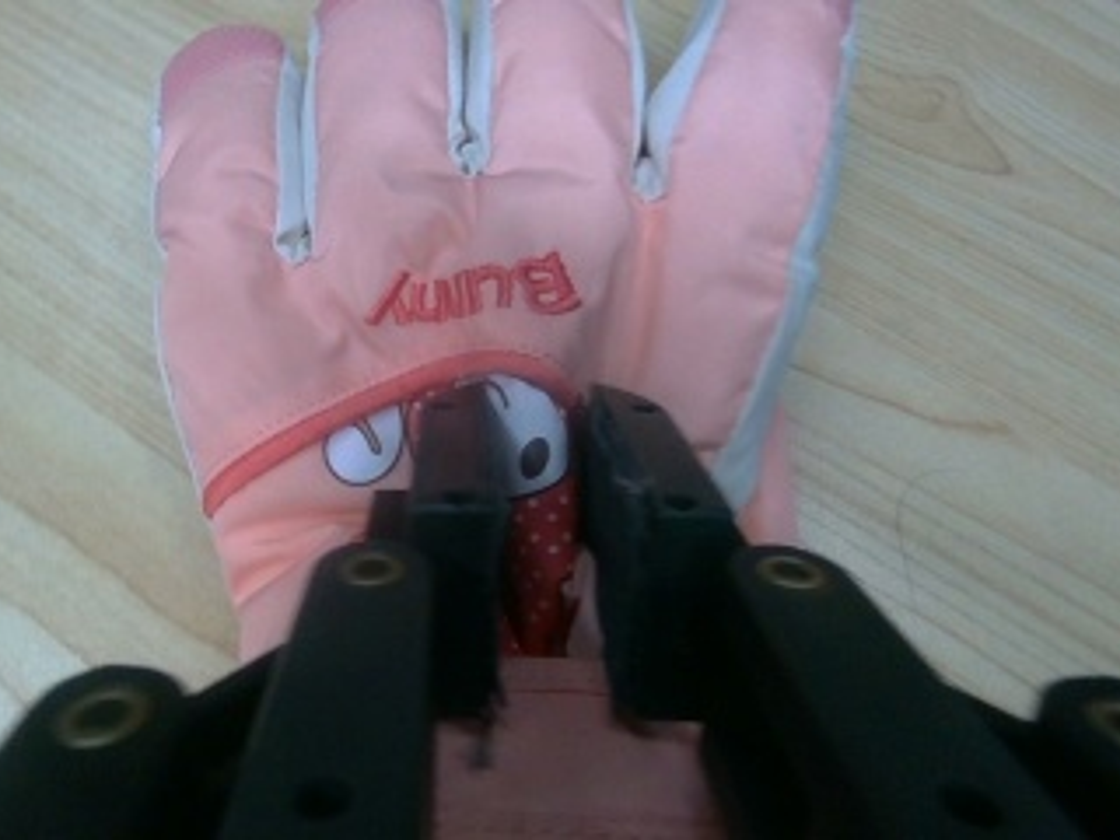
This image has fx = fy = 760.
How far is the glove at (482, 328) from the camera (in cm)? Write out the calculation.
True size ≈ 9.2 cm
Edges: (162, 328), (799, 328)
Size in the image = 799 - 162 = 637 px
Depth = focal length * true size / size in the image = 760 * 9.2 / 637 = 11.0 cm
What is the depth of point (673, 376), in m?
0.11
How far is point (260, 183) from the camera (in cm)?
10.8
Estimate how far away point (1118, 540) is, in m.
0.14
